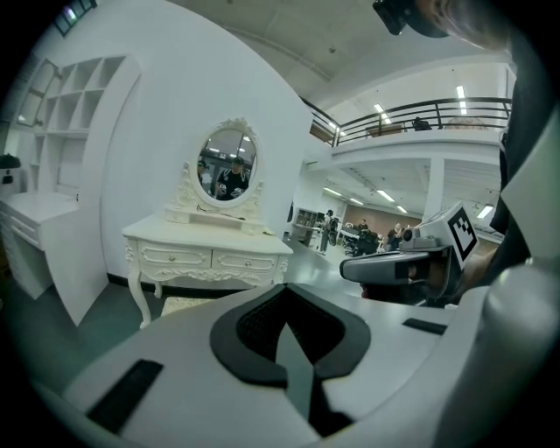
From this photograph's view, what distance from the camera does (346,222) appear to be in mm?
5247

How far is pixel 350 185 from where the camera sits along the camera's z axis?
435.6 centimetres

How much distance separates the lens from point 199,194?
862 mm

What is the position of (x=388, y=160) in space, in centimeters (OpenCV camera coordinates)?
(201.7, -117.0, 196.2)

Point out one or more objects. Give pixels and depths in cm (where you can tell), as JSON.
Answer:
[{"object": "stool", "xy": [185, 304]}, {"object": "table", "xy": [210, 244], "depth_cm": 62.9}]

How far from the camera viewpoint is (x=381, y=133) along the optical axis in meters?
2.115

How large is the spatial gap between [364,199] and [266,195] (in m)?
4.957

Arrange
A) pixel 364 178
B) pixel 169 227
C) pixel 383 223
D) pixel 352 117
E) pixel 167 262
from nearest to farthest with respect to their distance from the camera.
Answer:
pixel 167 262 < pixel 169 227 < pixel 352 117 < pixel 364 178 < pixel 383 223

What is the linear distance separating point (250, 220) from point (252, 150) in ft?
1.897

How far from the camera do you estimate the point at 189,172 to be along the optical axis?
2.612ft

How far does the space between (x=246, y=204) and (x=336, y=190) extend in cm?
430.0

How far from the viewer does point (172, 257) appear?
1.742ft

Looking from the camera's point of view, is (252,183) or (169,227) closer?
(169,227)

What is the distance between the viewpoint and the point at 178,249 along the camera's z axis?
0.546m

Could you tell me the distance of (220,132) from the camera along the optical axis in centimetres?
83.4

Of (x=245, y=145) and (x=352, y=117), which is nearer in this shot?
(x=245, y=145)

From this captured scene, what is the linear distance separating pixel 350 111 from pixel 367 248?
12.324 ft

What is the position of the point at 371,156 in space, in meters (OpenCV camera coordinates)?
(1.822, -1.353, 2.233)
